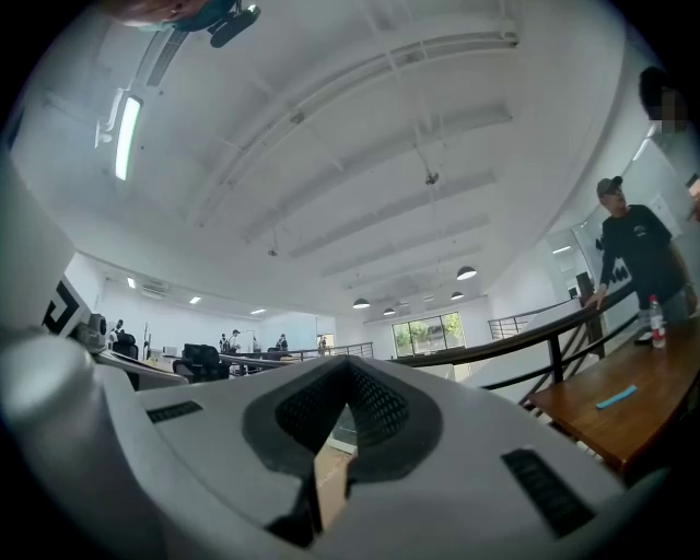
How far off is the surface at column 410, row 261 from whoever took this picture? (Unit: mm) The depth is 4958 mm.
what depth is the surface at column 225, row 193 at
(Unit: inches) The camera is 83.4 in from the surface at column 225, row 193.
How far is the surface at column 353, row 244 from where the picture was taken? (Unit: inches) It's 166.5 in away.
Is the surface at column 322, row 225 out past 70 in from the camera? Yes.
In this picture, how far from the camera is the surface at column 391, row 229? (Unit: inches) About 149.6 in.
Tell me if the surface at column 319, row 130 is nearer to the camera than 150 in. Yes.
